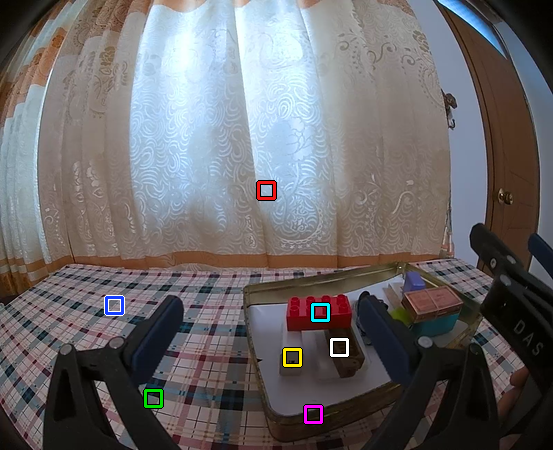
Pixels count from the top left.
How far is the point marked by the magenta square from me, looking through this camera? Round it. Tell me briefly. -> I'd estimate 10 centimeters.
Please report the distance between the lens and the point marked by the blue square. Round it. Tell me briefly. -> I'd say 29 centimeters.
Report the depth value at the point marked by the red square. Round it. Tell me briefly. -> About 40 centimeters.
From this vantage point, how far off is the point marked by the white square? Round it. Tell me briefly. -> 17 centimeters, roughly.
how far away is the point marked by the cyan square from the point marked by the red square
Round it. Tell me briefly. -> It's about 27 centimeters.
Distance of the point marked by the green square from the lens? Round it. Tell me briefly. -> Around 14 centimeters.
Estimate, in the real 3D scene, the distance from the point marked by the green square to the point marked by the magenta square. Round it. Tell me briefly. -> That's roughly 16 centimeters.
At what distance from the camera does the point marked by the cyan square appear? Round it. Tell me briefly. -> Its depth is about 19 centimeters.
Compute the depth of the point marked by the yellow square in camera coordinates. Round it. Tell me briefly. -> Looks like 17 centimeters.
